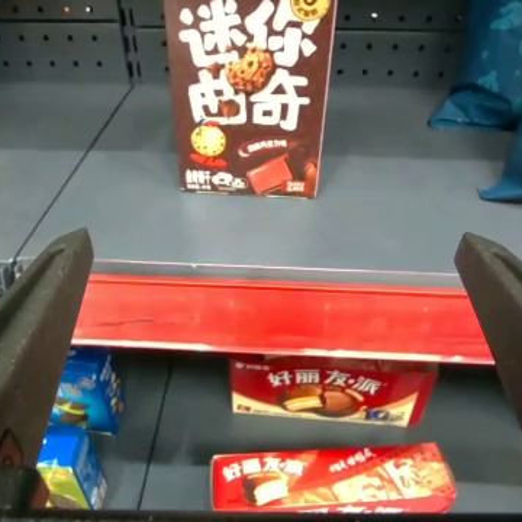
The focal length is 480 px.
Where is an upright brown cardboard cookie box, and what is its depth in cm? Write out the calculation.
Pixel: (250, 94)
Edges: (171, 99), (325, 99)
Span in pixels = 325 - 171 = 154 px
Physical span ≈ 9.2 cm
Distance = focal length * physical span / span in pixels = 480 * 9.2 / 154 = 28.7 cm
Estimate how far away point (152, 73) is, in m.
0.493
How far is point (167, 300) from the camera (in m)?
0.263
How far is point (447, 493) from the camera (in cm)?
48.7
